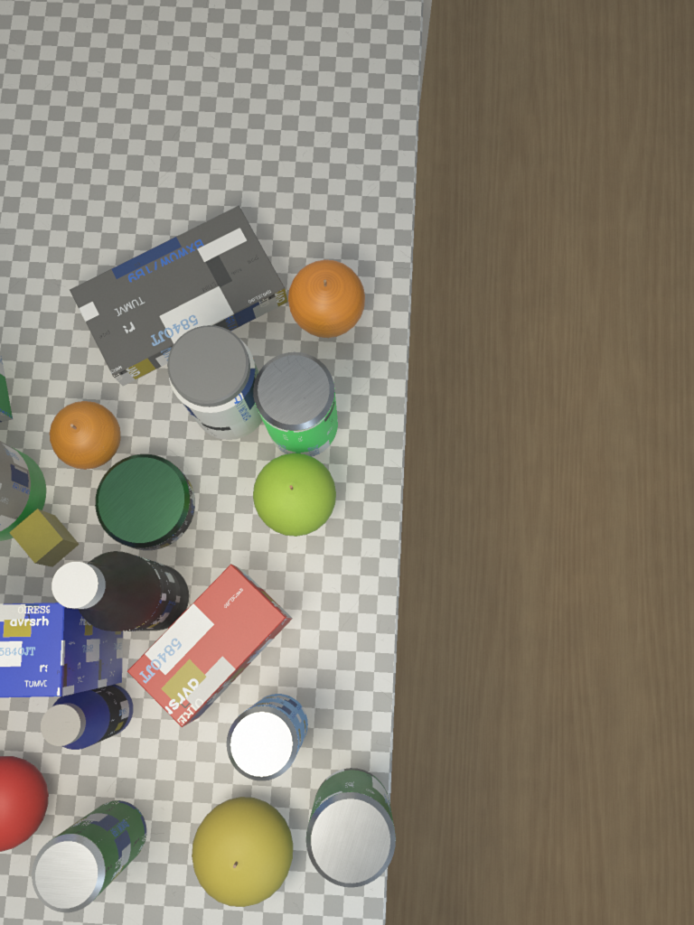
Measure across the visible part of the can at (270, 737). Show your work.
Actual size ≈ 5.2 cm
Endpoints: (234, 720), (298, 751)
Size in pixels = √((298 − 234)² + (751 − 720)²) = 71 px
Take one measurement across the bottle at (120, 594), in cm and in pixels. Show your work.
Actual size ≈ 5.9 cm
Endpoints: (120, 551), (120, 630)
Size in pixels = 630 − 551 = 79 px
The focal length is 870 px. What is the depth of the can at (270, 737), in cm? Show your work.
Distance = focal length × actual size / size in pixels = 870 × 5.2 / 71 = 63.7 cm
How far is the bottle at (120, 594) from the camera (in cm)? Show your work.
Distance = focal length × actual size / size in pixels = 870 × 5.9 / 79 = 65.0 cm
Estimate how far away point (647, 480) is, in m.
1.45
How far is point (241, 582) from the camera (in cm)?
71.5
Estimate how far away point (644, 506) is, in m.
1.45
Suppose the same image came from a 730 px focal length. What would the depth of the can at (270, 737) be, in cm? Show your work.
Distance = focal length × actual size / size in pixels = 730 × 5.2 / 71 = 53.5 cm
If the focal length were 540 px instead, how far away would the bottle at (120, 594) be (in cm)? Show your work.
Distance = focal length × actual size / size in pixels = 540 × 5.9 / 79 = 40.3 cm
